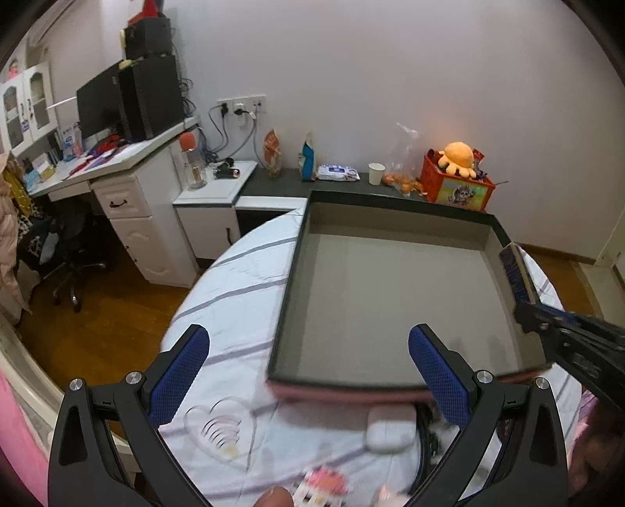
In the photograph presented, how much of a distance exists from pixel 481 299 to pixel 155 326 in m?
1.251

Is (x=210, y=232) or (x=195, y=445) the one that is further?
(x=210, y=232)

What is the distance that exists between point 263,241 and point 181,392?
0.254 meters

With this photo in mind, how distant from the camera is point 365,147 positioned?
1.040 m

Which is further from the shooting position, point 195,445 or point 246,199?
point 246,199

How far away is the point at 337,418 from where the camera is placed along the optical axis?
0.546 feet

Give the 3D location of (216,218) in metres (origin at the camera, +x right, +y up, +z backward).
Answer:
(-0.385, 0.164, -0.968)

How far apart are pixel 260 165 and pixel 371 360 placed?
3.844ft

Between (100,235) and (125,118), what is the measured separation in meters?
1.288

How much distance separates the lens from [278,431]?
0.158m

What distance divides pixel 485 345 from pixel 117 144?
1.408 metres

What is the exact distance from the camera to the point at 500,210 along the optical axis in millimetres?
1120

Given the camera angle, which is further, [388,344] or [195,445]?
[388,344]

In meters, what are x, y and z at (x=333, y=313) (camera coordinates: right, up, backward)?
(0.027, -0.058, -0.239)

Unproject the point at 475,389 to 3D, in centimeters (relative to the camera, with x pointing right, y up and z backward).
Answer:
(5.6, -4.4, -5.6)

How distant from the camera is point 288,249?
1.009 ft

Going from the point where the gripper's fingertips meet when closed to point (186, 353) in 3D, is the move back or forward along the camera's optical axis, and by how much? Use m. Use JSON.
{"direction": "back", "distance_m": 0.047}

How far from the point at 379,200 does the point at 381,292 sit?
0.121m

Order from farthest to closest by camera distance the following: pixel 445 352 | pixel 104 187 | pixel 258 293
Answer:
pixel 104 187
pixel 258 293
pixel 445 352

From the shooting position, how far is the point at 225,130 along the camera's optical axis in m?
1.041

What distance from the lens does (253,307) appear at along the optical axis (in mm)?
246

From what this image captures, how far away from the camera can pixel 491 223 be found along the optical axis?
278 millimetres

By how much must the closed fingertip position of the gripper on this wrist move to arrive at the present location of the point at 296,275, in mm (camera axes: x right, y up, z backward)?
(-9, 17, -96)

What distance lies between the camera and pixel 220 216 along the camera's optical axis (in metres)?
0.958

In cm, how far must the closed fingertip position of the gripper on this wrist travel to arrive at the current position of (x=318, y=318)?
10.9

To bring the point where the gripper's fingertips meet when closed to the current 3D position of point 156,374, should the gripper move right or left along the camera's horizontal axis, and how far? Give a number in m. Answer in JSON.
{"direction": "left", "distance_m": 0.053}

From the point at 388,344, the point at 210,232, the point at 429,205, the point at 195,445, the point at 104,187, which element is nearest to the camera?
the point at 195,445
